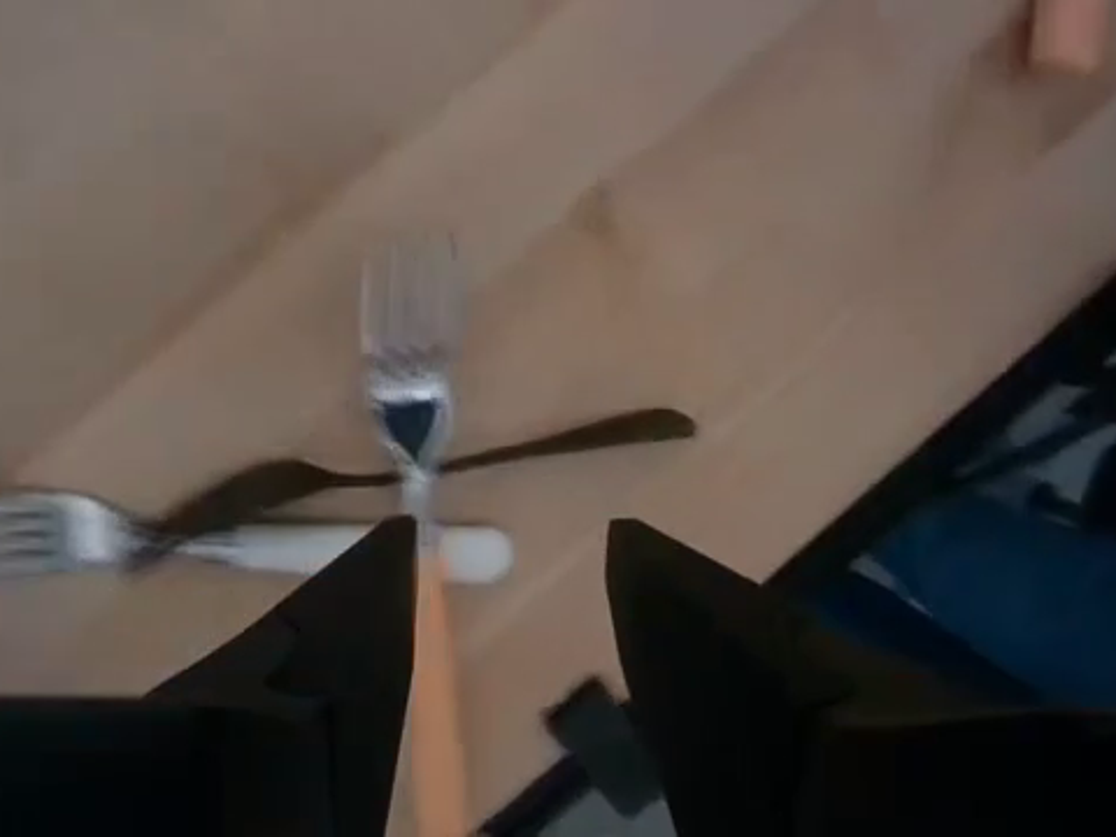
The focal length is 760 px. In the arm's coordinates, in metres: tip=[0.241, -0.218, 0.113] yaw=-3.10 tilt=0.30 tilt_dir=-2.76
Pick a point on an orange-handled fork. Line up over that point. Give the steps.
Orange-handled fork: pixel (410, 326)
Spot straight below the gripper: (370, 390)
Error right in the picture ≈ 0.013 m
Error up in the picture ≈ 0.018 m
Picture right, in the arm's axes = (cos(yaw), sin(yaw)) = (cos(-3.10), sin(-3.10)) = (-0.999, -0.042)
Picture up, in the arm's axes = (-sin(yaw), cos(yaw)) = (0.042, -0.999)
Move = error right · picture right + error up · picture up = 0.013 · (-0.999, -0.042) + 0.018 · (0.042, -0.999) = (-0.012, -0.019) m
Target = tip + move = (0.241, -0.218) + (-0.012, -0.019) = (0.229, -0.237) m
Length of the move = √((-0.012)² + (-0.019)²) = 0.022 m
Lined up already (within 0.02 m)? 0.022 ≥ 0.02, so no
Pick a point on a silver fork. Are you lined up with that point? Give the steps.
Silver fork: pixel (87, 535)
Spot straight below the gripper: (370, 390)
Error right in the picture ≈ -0.085 m
Error up in the picture ≈ -0.039 m
Picture right, in the arm's axes = (cos(yaw), sin(yaw)) = (cos(-3.10), sin(-3.10)) = (-0.999, -0.042)
Picture up, in the arm's axes = (-sin(yaw), cos(yaw)) = (0.042, -0.999)
Move = error right · picture right + error up · picture up = -0.085 · (-0.999, -0.042) + (-0.039) · (0.042, -0.999) = (0.083, 0.043) m
Target = tip + move = (0.241, -0.218) + (0.083, 0.043) = (0.324, -0.175) m
Length of the move = √(0.083² + 0.043²) = 0.093 m
Lined up (within 0.02 m)? 0.093 ≥ 0.02, so no
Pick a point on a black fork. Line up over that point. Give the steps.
Black fork: pixel (640, 428)
Spot straight below the gripper: (370, 390)
Error right in the picture ≈ 0.090 m
Error up in the picture ≈ -0.019 m
Picture right, in the arm's axes = (cos(yaw), sin(yaw)) = (cos(-3.10), sin(-3.10)) = (-0.999, -0.042)
Picture up, in the arm's axes = (-sin(yaw), cos(yaw)) = (0.042, -0.999)
Move = error right · picture right + error up · picture up = 0.090 · (-0.999, -0.042) + (-0.019) · (0.042, -0.999) = (-0.091, 0.015) m
Target = tip + move = (0.241, -0.218) + (-0.091, 0.015) = (0.150, -0.203) m
Length of the move = √((-0.091)² + 0.015²) = 0.092 m
Lined up already (within 0.02 m)? 0.092 ≥ 0.02, so no
